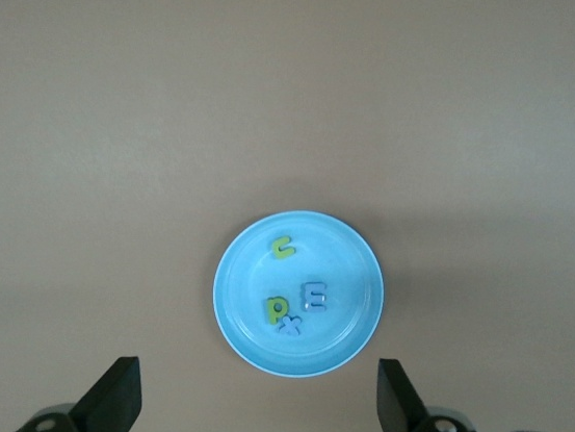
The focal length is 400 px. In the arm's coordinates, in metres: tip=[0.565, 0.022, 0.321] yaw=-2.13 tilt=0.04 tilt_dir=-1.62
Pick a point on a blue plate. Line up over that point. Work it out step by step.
Blue plate: at (297, 282)
Where the gripper would land: (266, 263)
Offset right in the image ≈ 0.038 m
Offset up in the image ≈ -0.025 m
Image right, in the arm's axes = (cos(yaw), sin(yaw)) = (cos(-2.13), sin(-2.13)) = (-0.531, -0.848)
Image up, in the arm's axes = (-sin(yaw), cos(yaw)) = (0.848, -0.531)
Move = offset right × image right + offset up × image up = 0.038 × (-0.531, -0.848) + (-0.025) × (0.848, -0.531) = (-0.041, -0.019) m
Target = tip + move = (0.565, 0.022) + (-0.041, -0.019) = (0.524, 0.003) m
Length of the move = √((-0.041)² + (-0.019)²) = 0.045 m
Lined up before the move (within 0.02 m)? 0.045 ≥ 0.02, so no
